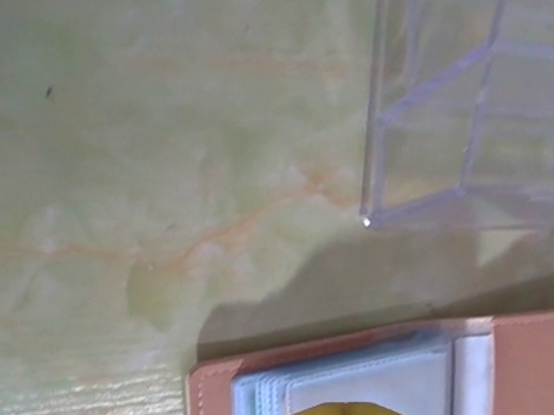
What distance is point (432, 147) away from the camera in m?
0.17

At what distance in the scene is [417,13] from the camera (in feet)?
0.55

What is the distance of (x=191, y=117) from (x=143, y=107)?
0.01m

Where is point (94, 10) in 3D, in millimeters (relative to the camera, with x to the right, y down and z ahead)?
(-43, -47, 142)

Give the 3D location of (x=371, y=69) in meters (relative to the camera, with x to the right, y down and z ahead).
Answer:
(0.028, -0.041, 0.166)

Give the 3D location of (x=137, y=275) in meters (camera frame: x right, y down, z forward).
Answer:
(-0.037, 0.018, 0.155)

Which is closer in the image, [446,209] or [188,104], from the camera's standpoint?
[188,104]

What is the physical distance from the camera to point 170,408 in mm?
163

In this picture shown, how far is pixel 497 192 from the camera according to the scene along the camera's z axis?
0.609ft

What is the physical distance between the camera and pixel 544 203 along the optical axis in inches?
7.62

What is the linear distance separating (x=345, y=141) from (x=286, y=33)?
3.5 cm

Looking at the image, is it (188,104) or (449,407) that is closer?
(188,104)

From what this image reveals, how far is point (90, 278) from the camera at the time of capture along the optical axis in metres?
0.15

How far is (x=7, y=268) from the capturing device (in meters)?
0.14

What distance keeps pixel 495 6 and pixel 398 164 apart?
0.196 feet

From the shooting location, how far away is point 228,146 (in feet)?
0.52

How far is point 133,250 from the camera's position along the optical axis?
0.15m

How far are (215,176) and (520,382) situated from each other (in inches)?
4.96

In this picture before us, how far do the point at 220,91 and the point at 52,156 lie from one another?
0.04 metres
